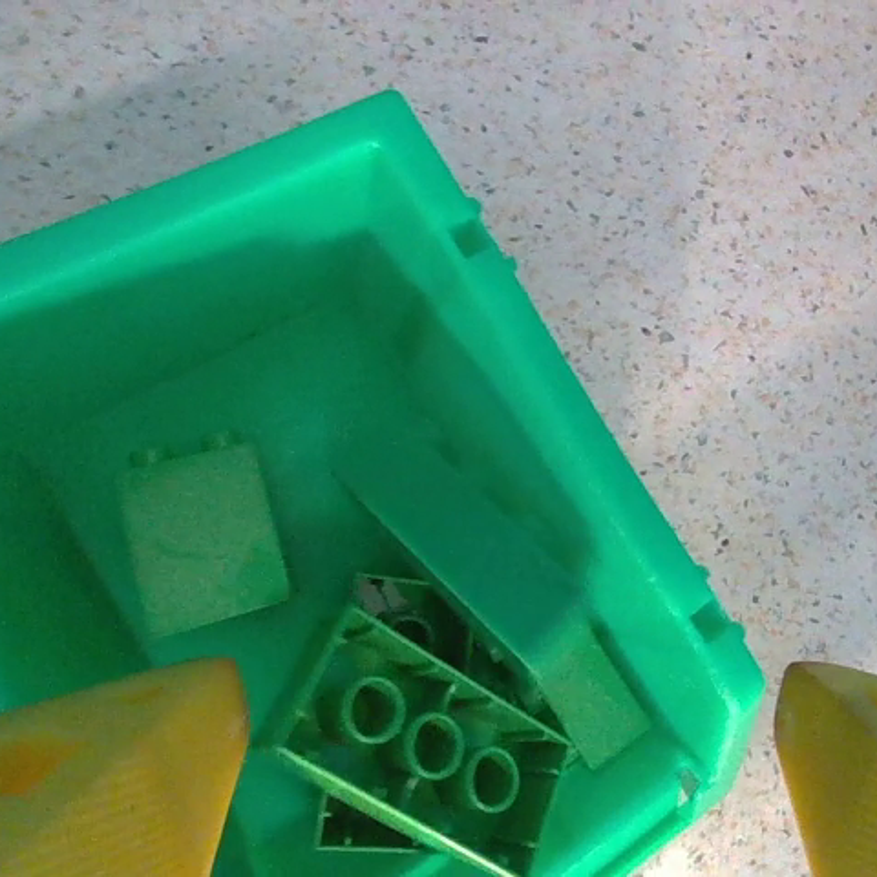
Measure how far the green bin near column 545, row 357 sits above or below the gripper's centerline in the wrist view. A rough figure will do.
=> Up 0.02 meters.
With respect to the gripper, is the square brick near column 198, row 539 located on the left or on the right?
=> Left.
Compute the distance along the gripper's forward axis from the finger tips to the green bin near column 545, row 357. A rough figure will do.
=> Approx. 0.06 meters.
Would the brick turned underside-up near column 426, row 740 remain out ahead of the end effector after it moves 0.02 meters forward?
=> Yes.
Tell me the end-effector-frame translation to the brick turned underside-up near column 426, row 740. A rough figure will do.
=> Left 0.02 meters, down 0.06 meters, forward 0.04 meters.
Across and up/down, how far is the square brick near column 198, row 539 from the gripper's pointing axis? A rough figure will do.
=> Left 0.07 meters, down 0.02 meters.
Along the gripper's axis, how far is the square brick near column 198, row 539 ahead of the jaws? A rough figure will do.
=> Approx. 0.06 meters.
